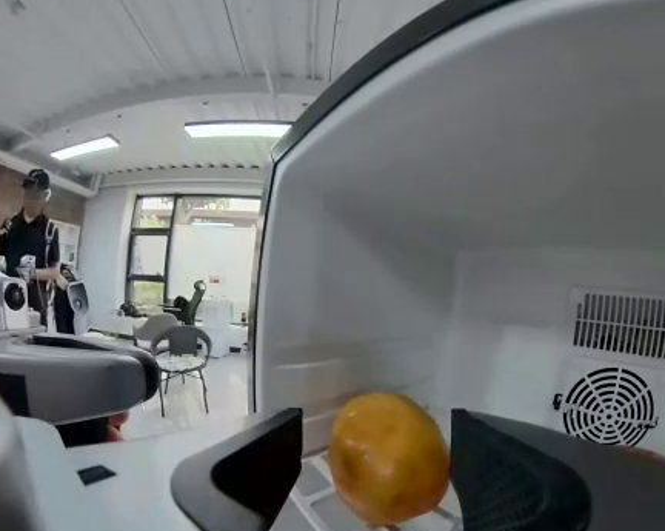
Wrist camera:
[INFO] estimated depth of the surface at column 294, row 388: 13.6 cm
[INFO] farthest of the surface at column 399, row 323 and the surface at column 193, row 333: The surface at column 193, row 333
[INFO] the surface at column 276, row 182 camera range: 13.8 cm
[INFO] the surface at column 294, row 388 / the surface at column 193, row 333 distance: 229.4 cm
[INFO] the surface at column 219, row 311 depth estimate: 307.9 cm
[INFO] closer one (the surface at column 270, row 388, the surface at column 310, row 133): The surface at column 310, row 133
[INFO] line length the surface at column 399, row 323 to the surface at column 276, row 182: 14.1 cm
